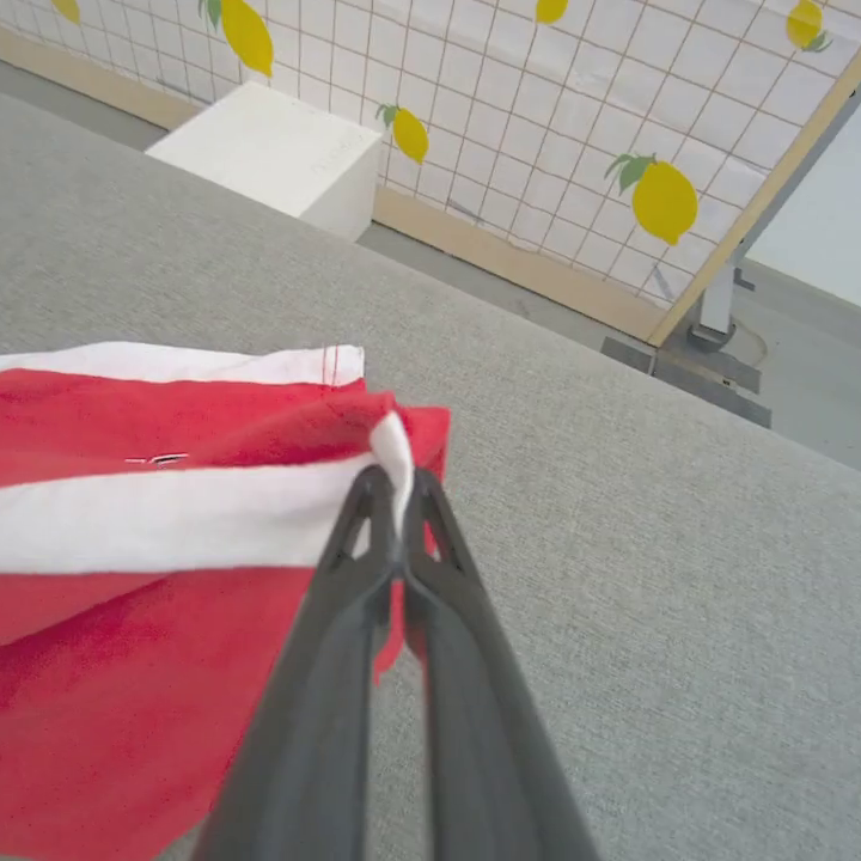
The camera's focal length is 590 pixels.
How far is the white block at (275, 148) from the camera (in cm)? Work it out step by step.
Actual size ≈ 25.3 cm
Endpoints: (197, 115), (374, 190)
Apparent size = √((374 − 197)² + (190 − 115)²) = 192 px
Depth = focal length × actual size / apparent size = 590 × 25.3 / 192 = 77.7 cm
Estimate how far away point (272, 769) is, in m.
0.054
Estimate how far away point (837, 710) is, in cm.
23.1
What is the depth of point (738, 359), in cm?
87.0
